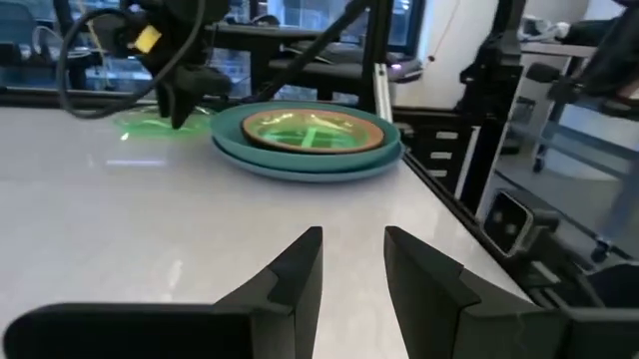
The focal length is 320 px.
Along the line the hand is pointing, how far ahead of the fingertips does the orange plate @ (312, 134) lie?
38 cm
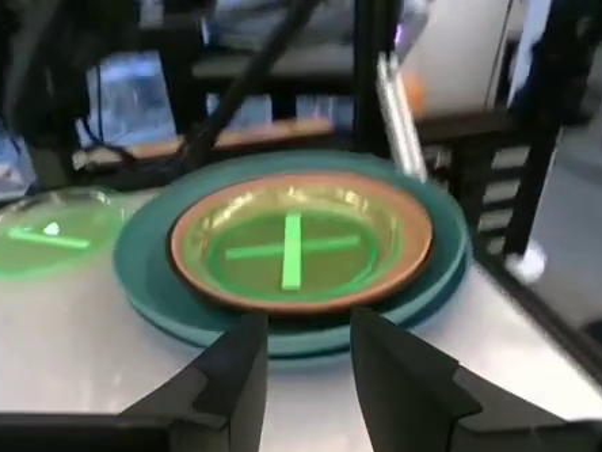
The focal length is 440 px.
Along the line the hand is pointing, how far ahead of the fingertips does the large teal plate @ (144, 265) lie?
19 cm
